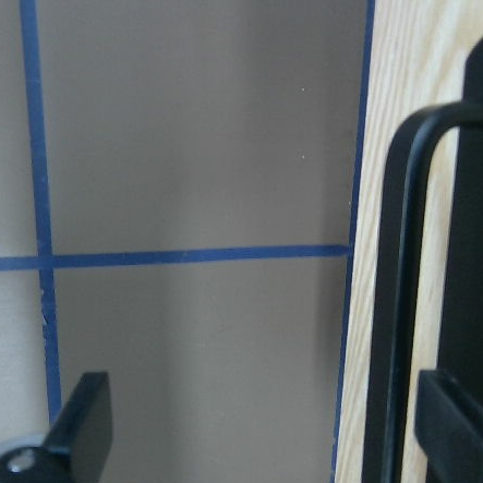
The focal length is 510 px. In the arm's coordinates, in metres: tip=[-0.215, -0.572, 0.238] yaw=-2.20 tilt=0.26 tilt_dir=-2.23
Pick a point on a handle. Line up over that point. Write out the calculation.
Handle: at (400, 327)
Going straight down, the gripper lands at: (168, 249)
Offset right in the picture ≈ 0.036 m
Offset up in the picture ≈ 0.020 m, ignoring height (the point only appears below the landing spot because of the viewpoint)
Picture right, in the arm's axes = (cos(yaw), sin(yaw)) = (cos(-2.20), sin(-2.20)) = (-0.589, -0.808)
Picture up, in the arm's axes = (-sin(yaw), cos(yaw)) = (0.808, -0.589)
Move = offset right × picture right + offset up × picture up = 0.036 × (-0.589, -0.808) + 0.020 × (0.808, -0.589) = (-0.005, -0.041) m
New position = tip + move = (-0.215, -0.572) + (-0.005, -0.041) = (-0.220, -0.613) m
Distance to move = √((-0.005)² + (-0.041)²) = 0.041 m
Lined up before moving (within 0.02 m)? 0.041 ≥ 0.02, so no
